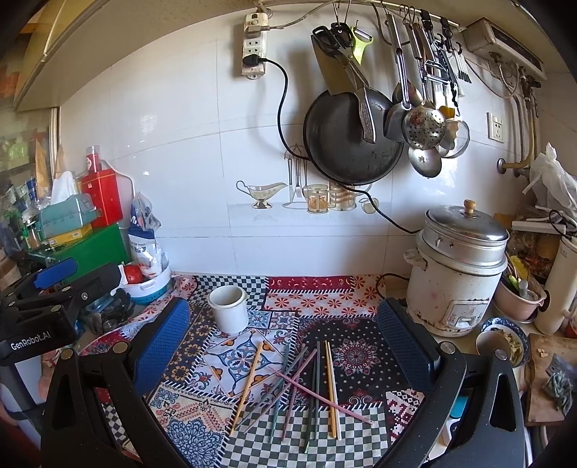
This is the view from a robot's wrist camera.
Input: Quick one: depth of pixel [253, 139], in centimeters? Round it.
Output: 52
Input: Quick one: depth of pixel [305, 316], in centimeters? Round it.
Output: 55
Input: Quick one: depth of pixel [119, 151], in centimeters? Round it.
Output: 56
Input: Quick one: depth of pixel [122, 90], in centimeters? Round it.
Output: 48
